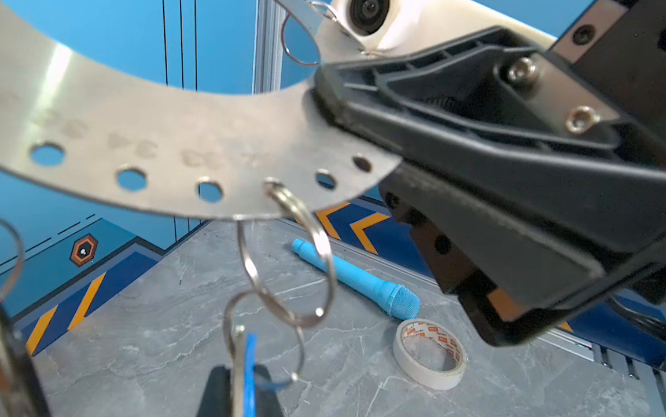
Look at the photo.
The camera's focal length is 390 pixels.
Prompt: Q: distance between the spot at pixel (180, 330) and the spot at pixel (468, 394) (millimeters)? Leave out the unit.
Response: 401

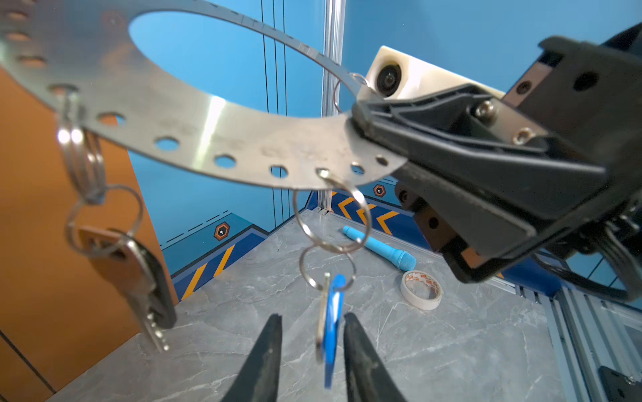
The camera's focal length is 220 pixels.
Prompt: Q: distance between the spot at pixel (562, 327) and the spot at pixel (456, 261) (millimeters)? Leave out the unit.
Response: 655

